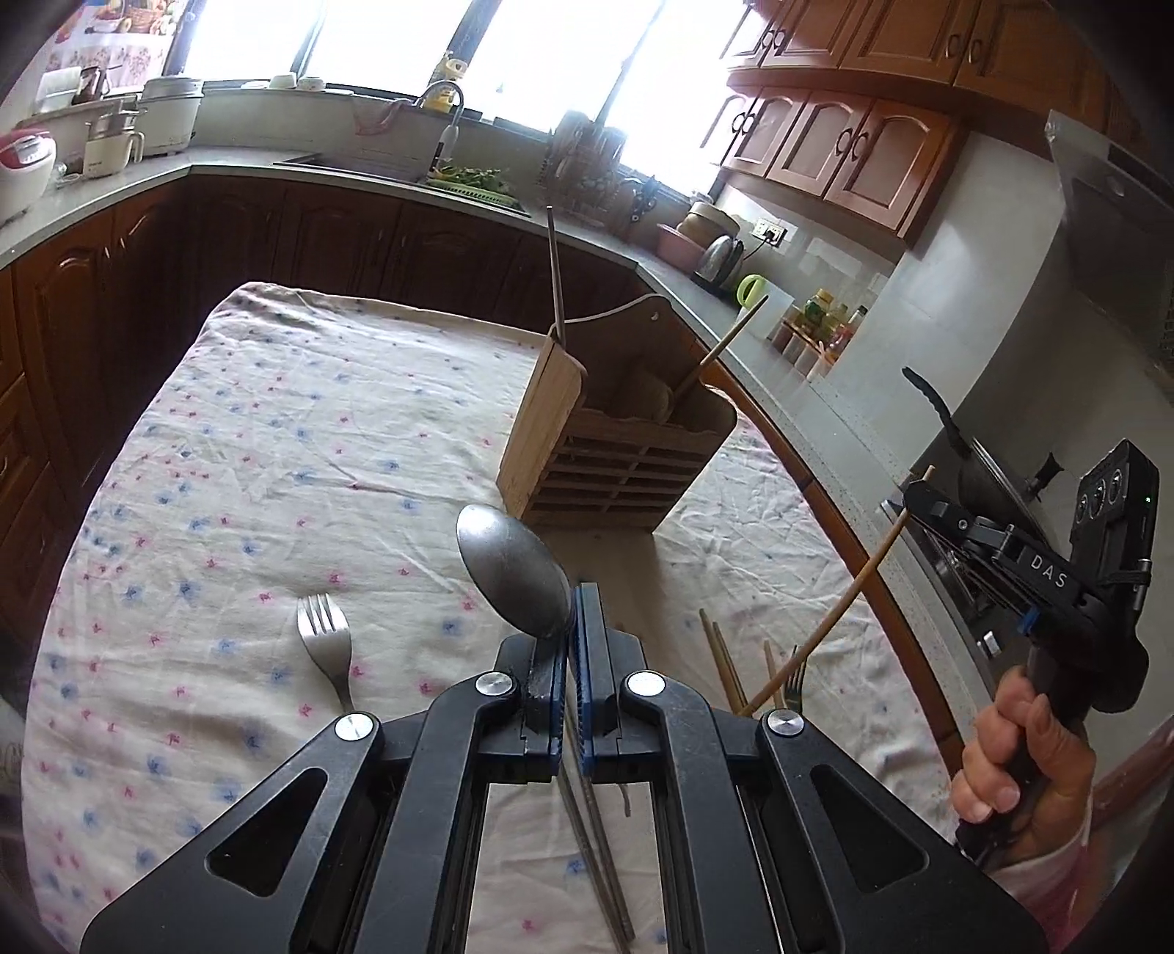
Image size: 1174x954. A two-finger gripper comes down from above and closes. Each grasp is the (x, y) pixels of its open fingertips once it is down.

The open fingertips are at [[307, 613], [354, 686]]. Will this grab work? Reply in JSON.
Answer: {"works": false, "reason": "slips"}

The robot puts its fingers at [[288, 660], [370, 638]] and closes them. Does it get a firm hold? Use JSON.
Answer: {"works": true}

